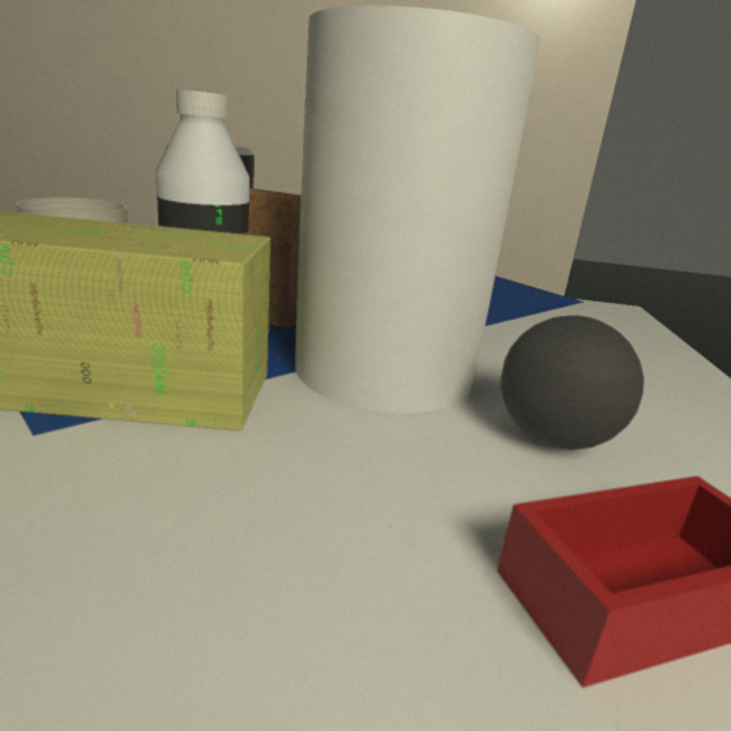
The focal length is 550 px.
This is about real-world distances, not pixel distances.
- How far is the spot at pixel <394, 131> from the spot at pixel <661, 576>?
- about 21.1 centimeters
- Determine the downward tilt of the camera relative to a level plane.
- about 23 degrees
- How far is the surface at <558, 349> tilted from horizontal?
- about 47 degrees
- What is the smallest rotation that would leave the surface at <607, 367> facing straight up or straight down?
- about 52 degrees
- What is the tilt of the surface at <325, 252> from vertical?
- about 0 degrees
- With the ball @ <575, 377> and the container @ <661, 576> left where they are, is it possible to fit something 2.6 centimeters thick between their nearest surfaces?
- yes
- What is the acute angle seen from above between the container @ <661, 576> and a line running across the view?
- about 19 degrees
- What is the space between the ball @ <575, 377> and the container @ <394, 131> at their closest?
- about 2.3 centimeters
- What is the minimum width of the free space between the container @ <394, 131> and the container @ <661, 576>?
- about 11.7 centimeters
